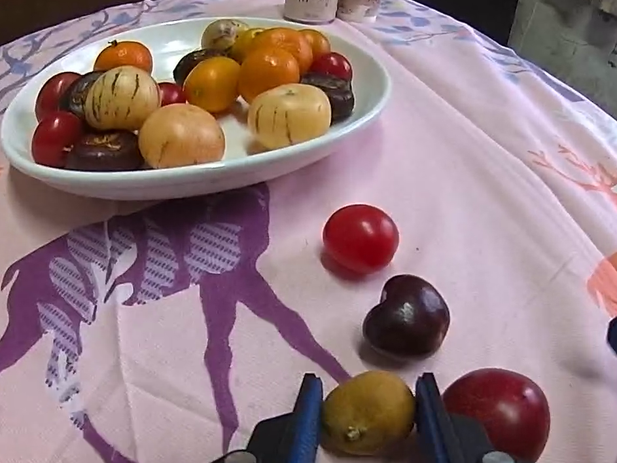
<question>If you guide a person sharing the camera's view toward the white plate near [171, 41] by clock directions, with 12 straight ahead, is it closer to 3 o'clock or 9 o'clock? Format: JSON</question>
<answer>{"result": "9 o'clock"}</answer>
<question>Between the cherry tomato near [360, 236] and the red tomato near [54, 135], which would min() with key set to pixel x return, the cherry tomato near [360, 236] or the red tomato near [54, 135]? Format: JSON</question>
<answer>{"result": "the red tomato"}</answer>
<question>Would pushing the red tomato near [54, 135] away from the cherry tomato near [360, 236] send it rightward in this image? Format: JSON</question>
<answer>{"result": "no"}</answer>
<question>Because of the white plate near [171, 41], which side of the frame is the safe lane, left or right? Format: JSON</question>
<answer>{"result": "right"}</answer>
